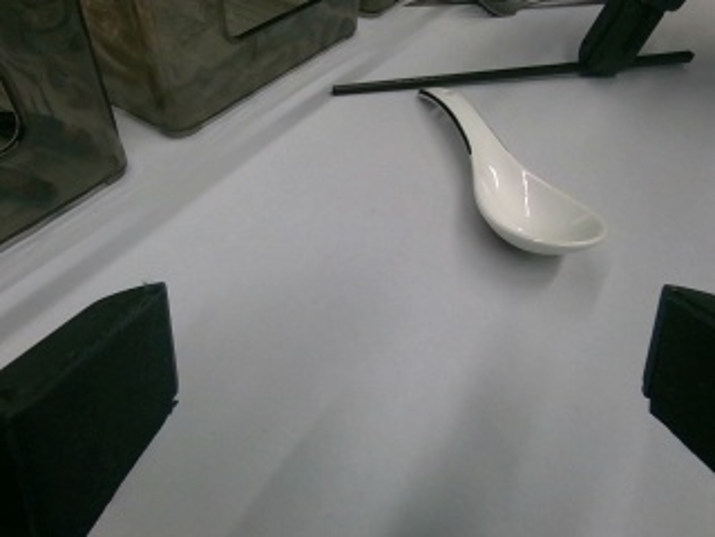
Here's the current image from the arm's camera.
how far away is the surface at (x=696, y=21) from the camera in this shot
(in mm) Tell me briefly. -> The surface at (x=696, y=21) is at a depth of 365 millimetres.
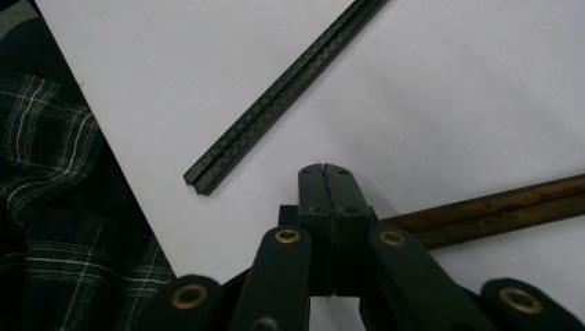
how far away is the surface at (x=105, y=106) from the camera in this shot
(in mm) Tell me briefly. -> The surface at (x=105, y=106) is at a depth of 147 millimetres.
